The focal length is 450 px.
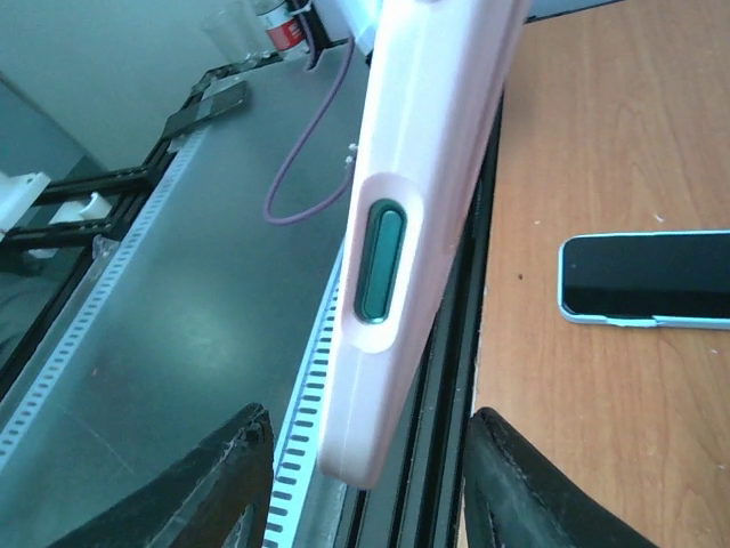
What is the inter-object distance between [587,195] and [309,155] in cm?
34.8

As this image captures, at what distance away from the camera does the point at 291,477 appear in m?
0.350

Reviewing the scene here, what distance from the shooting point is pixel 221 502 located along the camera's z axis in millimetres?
71

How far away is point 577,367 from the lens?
0.318 m

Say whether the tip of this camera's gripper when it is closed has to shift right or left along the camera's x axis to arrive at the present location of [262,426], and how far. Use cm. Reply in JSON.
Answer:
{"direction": "left", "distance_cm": 2.2}

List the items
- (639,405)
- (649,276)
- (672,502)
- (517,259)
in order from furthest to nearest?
(517,259) > (649,276) > (639,405) > (672,502)

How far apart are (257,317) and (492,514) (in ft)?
1.331

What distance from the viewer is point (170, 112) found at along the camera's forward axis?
42.92 inches

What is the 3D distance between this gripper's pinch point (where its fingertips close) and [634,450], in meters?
0.259

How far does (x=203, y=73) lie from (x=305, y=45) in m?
0.327

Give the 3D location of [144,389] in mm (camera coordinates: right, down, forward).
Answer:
(-231, 124, 465)

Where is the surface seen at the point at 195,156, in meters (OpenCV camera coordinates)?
(-0.272, -0.185, 0.716)

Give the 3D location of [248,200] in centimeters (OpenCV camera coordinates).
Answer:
(-15.4, -9.5, 59.1)

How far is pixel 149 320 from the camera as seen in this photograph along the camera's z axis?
1.726 feet

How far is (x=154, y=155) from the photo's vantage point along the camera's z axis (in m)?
0.774

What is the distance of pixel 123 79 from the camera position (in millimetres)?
1056

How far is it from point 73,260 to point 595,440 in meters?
0.728

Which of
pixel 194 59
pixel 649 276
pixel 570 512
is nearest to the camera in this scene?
pixel 570 512

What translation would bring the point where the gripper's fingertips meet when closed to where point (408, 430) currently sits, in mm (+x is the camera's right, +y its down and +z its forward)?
(32, 88, 241)

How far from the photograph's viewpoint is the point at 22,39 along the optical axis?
1057 millimetres

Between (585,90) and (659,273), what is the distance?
24.6cm

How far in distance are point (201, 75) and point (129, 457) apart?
824mm

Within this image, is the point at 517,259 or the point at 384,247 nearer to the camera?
the point at 384,247

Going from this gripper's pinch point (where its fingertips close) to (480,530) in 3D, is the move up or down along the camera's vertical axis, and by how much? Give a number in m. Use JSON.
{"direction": "down", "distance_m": 0.018}

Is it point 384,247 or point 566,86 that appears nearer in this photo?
point 384,247

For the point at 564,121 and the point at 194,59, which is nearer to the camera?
the point at 564,121

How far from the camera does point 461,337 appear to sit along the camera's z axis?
14.46 inches
